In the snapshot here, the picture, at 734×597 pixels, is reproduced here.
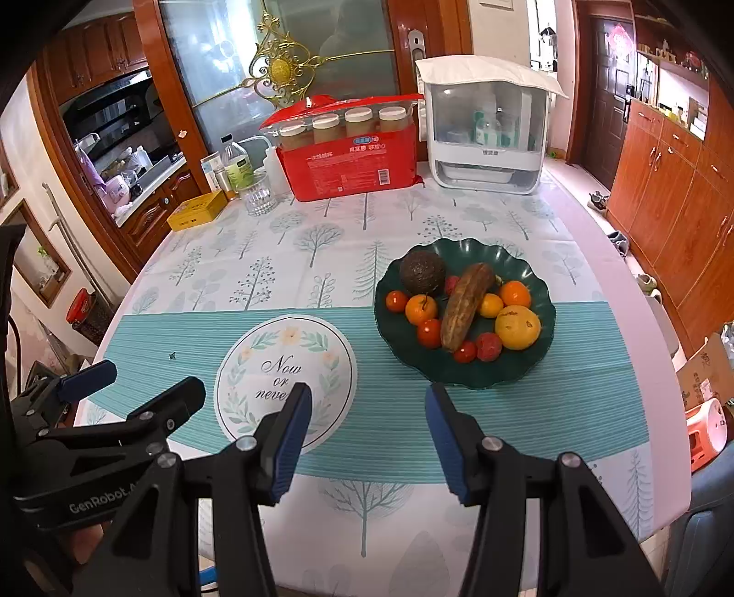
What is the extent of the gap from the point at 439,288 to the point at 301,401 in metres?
0.28

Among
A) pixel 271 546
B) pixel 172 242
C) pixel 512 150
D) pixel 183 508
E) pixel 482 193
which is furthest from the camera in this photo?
pixel 172 242

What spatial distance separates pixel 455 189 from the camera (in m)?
0.56

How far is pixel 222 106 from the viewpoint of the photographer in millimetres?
565

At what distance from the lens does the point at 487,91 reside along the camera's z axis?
0.37 m

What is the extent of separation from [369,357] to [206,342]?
0.873ft

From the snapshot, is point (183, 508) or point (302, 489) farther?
point (302, 489)

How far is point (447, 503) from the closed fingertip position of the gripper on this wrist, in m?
0.20

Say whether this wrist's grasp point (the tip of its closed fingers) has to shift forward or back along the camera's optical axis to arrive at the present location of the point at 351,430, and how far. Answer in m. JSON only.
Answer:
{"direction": "forward", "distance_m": 0.161}

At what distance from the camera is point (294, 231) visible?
1.760ft

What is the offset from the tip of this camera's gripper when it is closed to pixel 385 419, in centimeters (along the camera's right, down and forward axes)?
(1.8, 7.7, 16.3)

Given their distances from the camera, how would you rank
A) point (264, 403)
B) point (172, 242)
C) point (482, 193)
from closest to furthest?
point (264, 403), point (482, 193), point (172, 242)

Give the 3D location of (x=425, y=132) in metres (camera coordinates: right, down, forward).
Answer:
(0.137, -0.439, 0.560)

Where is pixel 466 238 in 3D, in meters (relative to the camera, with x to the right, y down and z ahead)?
(0.154, -0.121, 0.408)

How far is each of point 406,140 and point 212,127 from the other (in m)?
0.60

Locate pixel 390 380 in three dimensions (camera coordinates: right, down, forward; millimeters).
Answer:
(26, 76, 320)

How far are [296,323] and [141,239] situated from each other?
1.48m

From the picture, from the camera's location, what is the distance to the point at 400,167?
53.7 centimetres

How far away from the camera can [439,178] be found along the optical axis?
0.55m

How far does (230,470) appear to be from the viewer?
0.209 feet

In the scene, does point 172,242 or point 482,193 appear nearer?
point 482,193

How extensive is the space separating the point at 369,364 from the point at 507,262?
252 mm

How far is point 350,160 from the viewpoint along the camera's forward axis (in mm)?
515

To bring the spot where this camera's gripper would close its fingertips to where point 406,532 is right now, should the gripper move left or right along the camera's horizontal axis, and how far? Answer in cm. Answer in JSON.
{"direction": "right", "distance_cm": 3.6}

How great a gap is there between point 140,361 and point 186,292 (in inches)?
6.67

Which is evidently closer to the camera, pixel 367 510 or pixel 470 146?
pixel 367 510

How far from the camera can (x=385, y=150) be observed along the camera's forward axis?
0.50m
